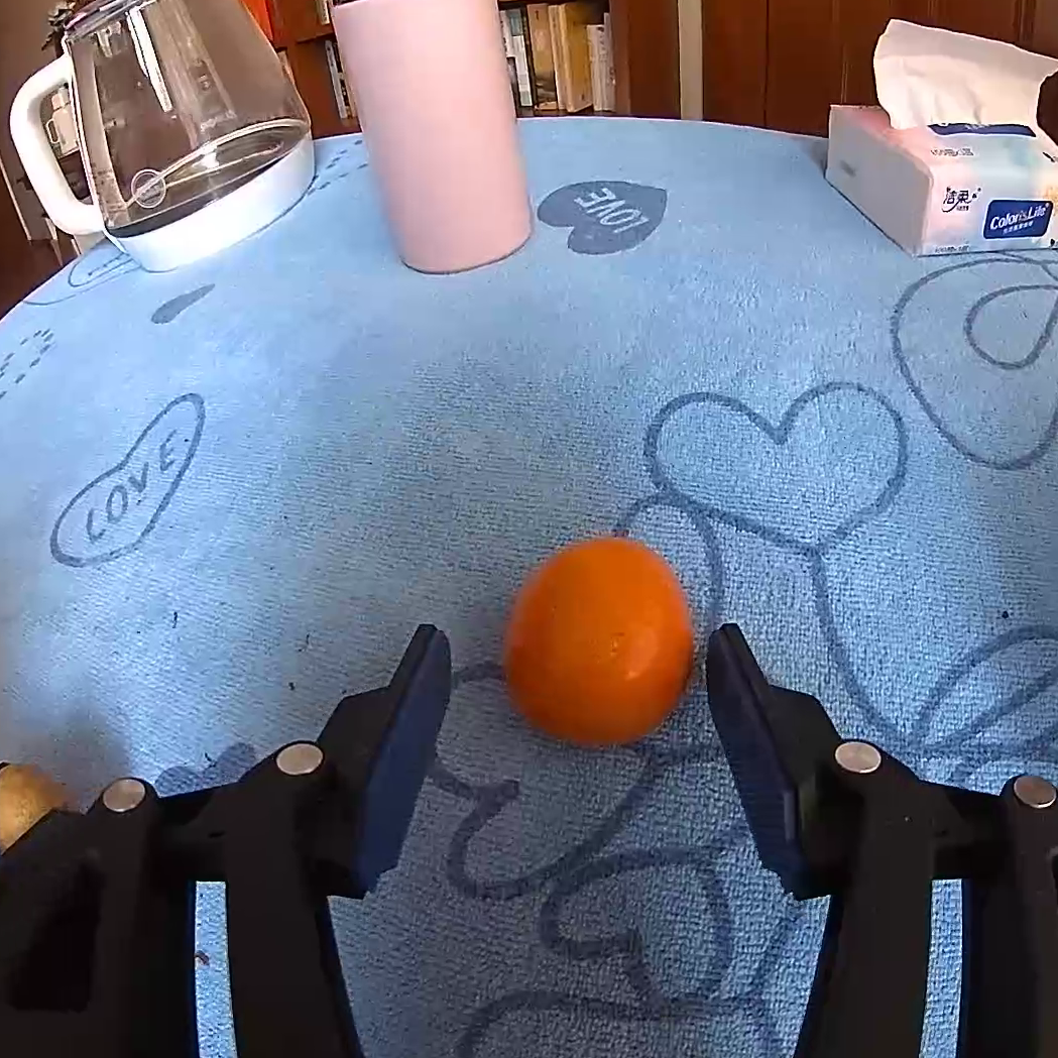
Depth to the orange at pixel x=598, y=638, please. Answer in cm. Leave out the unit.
10.7
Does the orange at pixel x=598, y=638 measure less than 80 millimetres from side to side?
Yes
